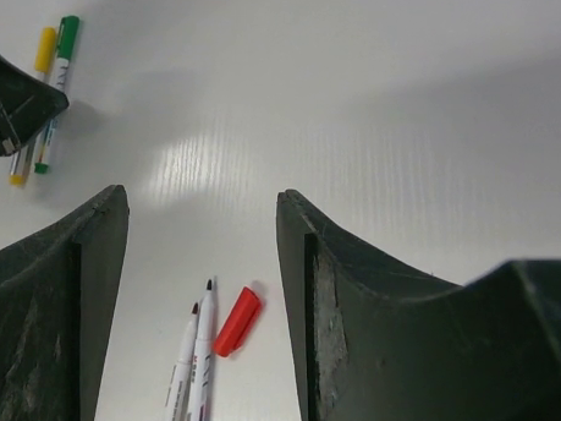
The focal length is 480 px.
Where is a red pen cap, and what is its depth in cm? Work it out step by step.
Pixel: (236, 320)
Opposite edges: (221, 356), (256, 292)
Apparent size = sqrt((256 - 221)^2 + (356 - 292)^2) = 73 px
Actual size: about 4.2 cm
Distance = focal length * actual size / apparent size = 480 * 4.2 / 73 = 27.6 cm
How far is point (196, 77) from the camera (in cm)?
35.4
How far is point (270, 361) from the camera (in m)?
0.28
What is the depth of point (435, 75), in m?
0.28
